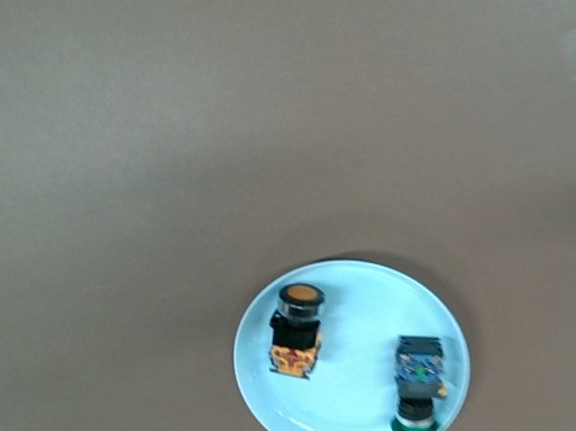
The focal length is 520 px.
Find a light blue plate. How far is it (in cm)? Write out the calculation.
Location: (333, 418)
Endpoints: (235, 363), (469, 363)
Size in pixels = 469 - 235 = 234 px
True size ~ 18.4 cm
Depth = focal length * true size / size in pixels = 520 * 18.4 / 234 = 40.9 cm
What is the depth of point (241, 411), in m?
0.46
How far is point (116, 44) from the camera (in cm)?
35.6
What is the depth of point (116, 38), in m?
0.35
